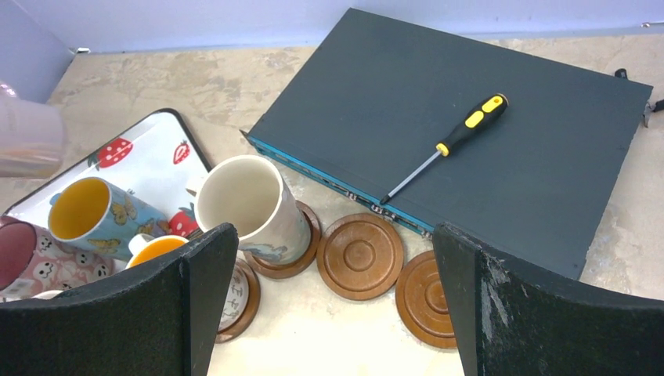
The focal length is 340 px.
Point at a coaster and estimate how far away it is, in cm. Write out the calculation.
Position in the image: (420, 294)
Edges: (410, 261), (431, 345)
Apparent size = √((431 - 410)² + (345 - 261)²) = 87 px
Physical size ≈ 9.4 cm
Distance = focal length × physical size / apparent size = 340 × 9.4 / 87 = 36.7 cm
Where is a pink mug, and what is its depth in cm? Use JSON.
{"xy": [45, 265], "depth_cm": 39.1}
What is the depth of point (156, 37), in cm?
70.2
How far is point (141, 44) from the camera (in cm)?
71.9
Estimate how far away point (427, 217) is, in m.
0.393
